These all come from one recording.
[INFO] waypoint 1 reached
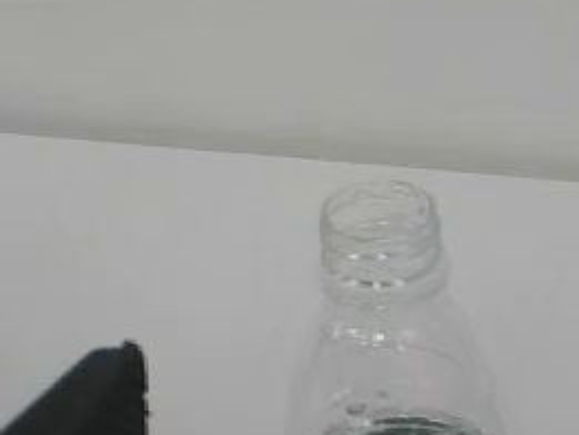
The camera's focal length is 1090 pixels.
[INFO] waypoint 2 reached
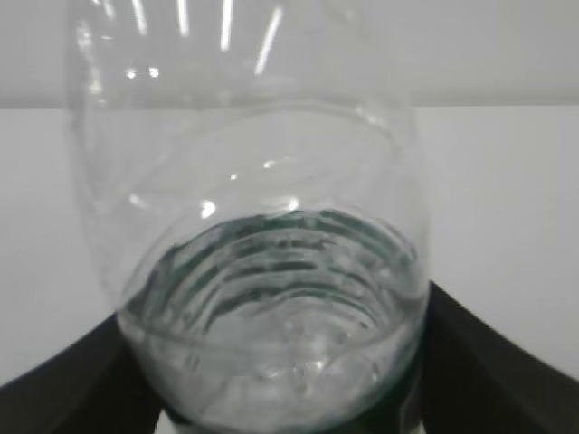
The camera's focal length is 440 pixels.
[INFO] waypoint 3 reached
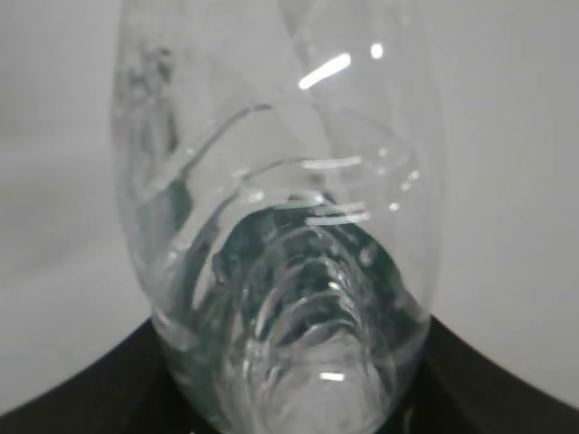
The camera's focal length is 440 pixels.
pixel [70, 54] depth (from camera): 253 millimeters
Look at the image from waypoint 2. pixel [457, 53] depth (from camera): 314 millimeters
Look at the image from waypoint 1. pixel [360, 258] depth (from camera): 256 millimeters
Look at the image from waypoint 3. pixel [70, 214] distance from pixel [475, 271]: 342 millimeters
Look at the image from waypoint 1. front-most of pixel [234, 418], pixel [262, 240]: pixel [234, 418]
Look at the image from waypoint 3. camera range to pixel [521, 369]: 435 millimeters
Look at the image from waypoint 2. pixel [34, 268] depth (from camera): 246 millimeters
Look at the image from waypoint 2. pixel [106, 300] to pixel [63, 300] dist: 23 millimeters
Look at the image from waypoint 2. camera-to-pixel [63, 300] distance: 220 millimeters
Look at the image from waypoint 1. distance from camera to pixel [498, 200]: 555 millimeters
